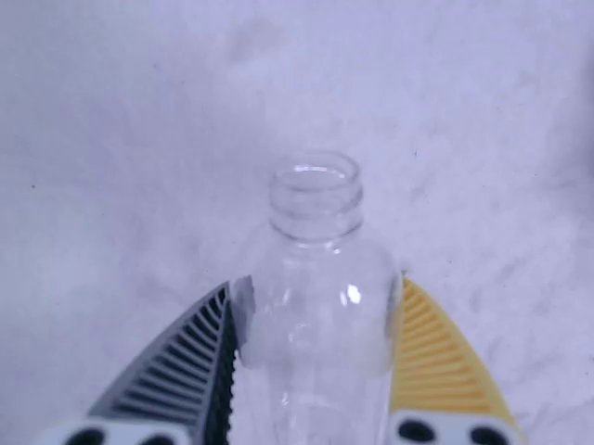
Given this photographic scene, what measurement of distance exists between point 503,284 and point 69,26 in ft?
0.632

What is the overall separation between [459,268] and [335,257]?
5.6cm

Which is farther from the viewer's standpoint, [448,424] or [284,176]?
[284,176]

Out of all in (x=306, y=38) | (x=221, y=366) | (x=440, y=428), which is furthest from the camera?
(x=306, y=38)

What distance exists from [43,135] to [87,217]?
0.112 feet

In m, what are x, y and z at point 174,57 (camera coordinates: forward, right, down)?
(0.156, -0.046, -0.062)

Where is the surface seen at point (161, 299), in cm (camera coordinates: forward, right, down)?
(16.6, -5.4, 2.9)

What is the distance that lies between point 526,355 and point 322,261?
9.7cm

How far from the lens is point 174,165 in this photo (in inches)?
6.30

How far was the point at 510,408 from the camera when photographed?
17.3 centimetres

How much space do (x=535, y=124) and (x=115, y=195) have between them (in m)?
0.164

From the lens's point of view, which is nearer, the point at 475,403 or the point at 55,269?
the point at 475,403

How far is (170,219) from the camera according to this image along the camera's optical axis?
162mm

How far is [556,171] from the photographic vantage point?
6.47 inches

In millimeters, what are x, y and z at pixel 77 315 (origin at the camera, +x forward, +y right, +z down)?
(165, -87, 36)

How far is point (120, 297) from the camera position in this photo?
6.49 inches

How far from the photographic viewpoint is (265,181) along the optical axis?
162 millimetres

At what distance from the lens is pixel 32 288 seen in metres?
0.164

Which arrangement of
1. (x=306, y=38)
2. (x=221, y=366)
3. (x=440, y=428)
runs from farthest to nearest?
(x=306, y=38) > (x=221, y=366) > (x=440, y=428)

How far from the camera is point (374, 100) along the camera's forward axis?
6.29 inches

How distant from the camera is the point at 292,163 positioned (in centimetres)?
16.0

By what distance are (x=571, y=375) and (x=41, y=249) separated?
218 millimetres

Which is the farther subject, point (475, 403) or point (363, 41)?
point (363, 41)
